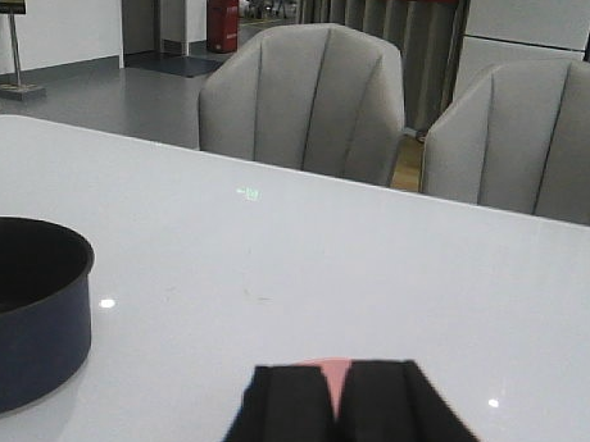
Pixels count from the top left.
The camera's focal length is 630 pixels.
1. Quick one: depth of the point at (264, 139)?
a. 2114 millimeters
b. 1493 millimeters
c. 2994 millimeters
b.
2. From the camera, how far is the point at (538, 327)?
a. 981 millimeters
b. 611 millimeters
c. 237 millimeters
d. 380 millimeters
b.
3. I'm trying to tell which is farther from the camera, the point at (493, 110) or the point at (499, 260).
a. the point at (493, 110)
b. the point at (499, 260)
a.
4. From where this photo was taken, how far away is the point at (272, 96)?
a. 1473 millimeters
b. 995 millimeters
a.
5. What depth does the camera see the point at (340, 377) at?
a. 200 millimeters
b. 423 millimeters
b.
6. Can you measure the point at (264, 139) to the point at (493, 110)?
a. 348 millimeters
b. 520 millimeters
b.
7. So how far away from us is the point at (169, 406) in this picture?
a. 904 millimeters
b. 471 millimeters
b.
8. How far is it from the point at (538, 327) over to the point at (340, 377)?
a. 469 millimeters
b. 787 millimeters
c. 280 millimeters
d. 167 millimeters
c.
